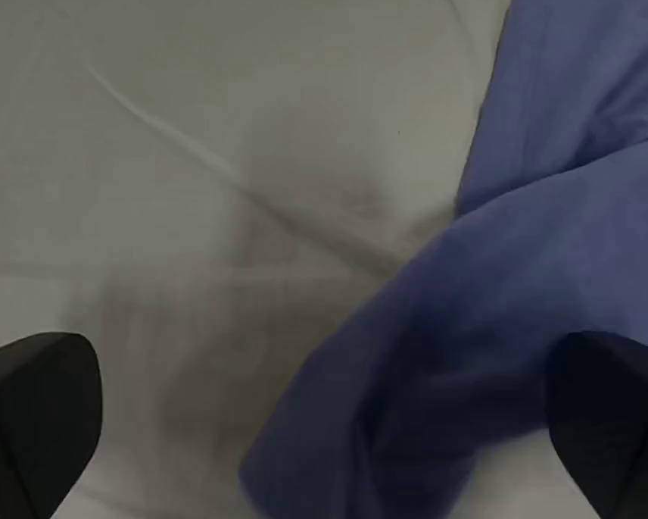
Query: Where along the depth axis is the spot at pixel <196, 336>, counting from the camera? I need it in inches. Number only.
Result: 4.8
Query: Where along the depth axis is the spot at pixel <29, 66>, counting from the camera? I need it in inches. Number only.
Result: 6.3
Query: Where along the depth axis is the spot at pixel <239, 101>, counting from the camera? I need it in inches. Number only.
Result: 5.9
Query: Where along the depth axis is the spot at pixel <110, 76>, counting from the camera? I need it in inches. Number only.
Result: 6.1
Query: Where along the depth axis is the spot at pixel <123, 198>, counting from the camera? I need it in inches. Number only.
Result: 5.3
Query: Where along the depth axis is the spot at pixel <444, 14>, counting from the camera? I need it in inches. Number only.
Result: 6.7
